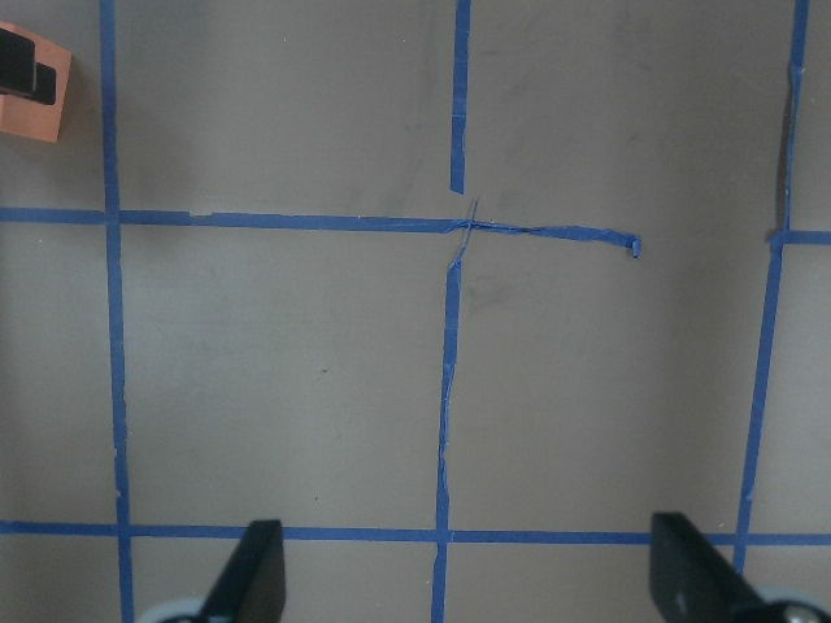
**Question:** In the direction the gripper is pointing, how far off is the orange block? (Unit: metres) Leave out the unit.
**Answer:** 0.237

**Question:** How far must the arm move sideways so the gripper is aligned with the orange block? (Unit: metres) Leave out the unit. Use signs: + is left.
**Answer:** +0.265

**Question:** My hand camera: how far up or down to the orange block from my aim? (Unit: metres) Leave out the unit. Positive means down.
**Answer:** -0.159

